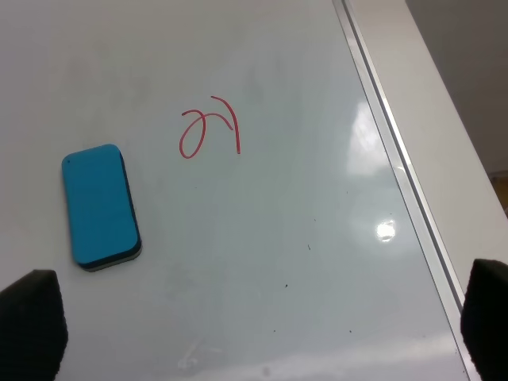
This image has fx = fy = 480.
(1) When packing items in order from the camera's right side to its left side, would the gripper be packed after the notes? Format: JSON
Solution: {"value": "no"}
(2) Would a robot that believes the notes is further left than the eraser in this view be mistaken? Format: JSON
Solution: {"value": "yes"}
(3) From the camera's view, which way should the gripper move to reach the eraser: left or right? Format: JSON
Solution: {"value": "left"}
(4) Viewing this photo on a small screen that starts at the top and scrolls down, which of the notes or the eraser comes into view last? Format: JSON
Solution: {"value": "the eraser"}
